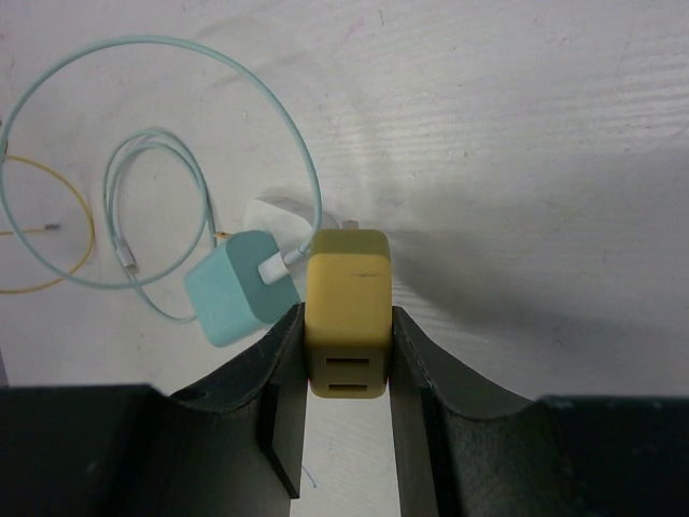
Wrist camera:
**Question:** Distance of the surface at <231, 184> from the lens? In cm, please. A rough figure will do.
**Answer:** approx. 23 cm

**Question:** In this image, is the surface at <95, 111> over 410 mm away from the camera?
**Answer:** no

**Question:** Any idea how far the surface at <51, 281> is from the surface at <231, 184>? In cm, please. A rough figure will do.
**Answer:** approx. 34 cm

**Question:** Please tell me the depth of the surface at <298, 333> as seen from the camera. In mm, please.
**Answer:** approx. 120 mm

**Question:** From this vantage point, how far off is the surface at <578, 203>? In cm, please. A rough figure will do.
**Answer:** approx. 13 cm

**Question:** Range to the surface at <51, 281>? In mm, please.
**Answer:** approx. 445 mm

